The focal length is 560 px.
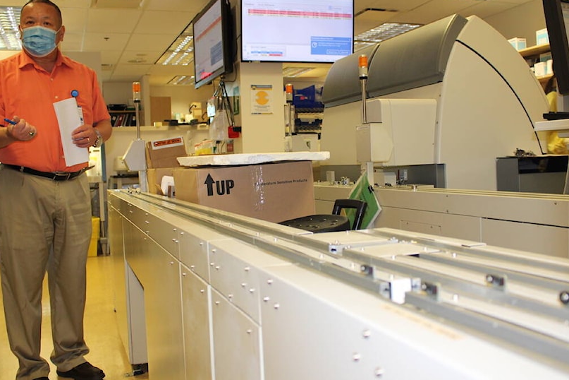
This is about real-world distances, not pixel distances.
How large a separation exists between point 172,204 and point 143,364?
1.08 meters

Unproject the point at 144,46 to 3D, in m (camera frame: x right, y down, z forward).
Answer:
(-1.86, -1.91, 7.45)

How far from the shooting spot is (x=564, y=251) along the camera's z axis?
1442 millimetres

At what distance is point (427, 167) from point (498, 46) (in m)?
0.64

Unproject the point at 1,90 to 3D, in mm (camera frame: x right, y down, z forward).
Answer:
(-1095, -384, 2167)

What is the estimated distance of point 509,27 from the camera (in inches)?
253

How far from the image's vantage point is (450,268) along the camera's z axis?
0.62 meters

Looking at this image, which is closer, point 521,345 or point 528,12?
point 521,345

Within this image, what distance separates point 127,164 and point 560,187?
209 cm

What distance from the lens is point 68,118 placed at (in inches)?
87.7

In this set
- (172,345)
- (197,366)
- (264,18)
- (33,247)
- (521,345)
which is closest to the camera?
(521,345)

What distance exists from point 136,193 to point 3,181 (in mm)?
668

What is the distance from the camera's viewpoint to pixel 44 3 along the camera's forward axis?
223cm

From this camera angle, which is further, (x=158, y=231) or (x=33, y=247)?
(x=33, y=247)

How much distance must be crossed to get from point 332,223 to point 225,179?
0.45 metres

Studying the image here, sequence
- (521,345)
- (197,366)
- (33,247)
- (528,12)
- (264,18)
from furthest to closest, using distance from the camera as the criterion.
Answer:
(528,12)
(264,18)
(33,247)
(197,366)
(521,345)

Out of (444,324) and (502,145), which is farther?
(502,145)

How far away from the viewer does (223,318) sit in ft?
2.88

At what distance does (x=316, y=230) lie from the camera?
1449 mm

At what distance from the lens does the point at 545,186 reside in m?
2.30

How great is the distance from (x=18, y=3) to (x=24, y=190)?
397 centimetres

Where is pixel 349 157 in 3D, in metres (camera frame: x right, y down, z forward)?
(0.35, -0.18, 3.02)

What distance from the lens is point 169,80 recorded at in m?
10.3
